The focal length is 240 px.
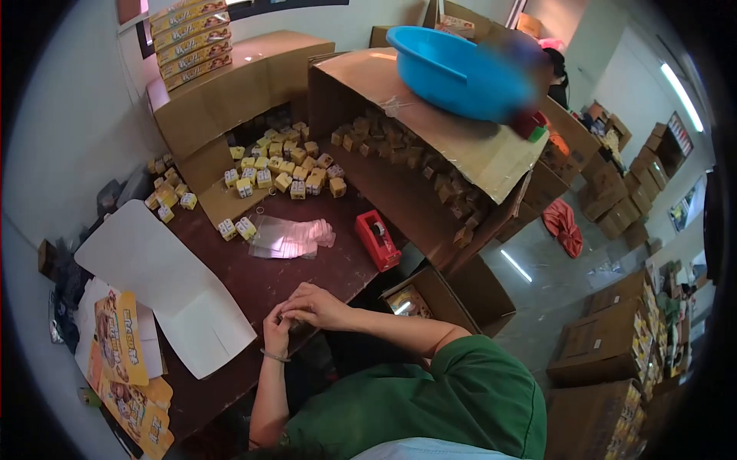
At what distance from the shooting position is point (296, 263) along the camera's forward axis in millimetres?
592

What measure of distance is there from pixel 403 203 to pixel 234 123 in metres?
0.570

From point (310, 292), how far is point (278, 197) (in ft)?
1.228

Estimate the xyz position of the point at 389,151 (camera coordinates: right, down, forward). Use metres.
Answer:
(0.094, -0.262, 0.805)

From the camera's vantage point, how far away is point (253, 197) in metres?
0.669

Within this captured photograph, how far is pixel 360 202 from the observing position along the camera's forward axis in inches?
27.85

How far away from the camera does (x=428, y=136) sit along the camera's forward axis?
16.77 inches

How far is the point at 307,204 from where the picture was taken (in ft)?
2.260

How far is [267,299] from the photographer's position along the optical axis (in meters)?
0.527

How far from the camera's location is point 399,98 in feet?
1.569

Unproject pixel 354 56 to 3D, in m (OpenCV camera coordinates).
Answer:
(-0.024, -0.498, 0.565)

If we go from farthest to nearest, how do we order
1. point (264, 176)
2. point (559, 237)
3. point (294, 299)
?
point (559, 237) > point (264, 176) > point (294, 299)

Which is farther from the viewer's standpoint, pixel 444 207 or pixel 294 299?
pixel 444 207

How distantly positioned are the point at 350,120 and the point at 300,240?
48.7 cm

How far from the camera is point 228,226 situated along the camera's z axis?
577 mm

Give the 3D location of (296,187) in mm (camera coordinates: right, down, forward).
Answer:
(-193, -109, 666)

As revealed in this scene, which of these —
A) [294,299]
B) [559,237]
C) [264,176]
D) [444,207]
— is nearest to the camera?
[294,299]

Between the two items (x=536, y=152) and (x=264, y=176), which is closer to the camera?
(x=536, y=152)

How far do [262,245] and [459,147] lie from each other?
539 mm

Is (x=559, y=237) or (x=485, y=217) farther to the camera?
(x=559, y=237)

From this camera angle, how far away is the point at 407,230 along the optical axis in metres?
0.668

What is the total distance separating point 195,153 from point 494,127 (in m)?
0.815

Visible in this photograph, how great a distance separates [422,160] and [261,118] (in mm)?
643
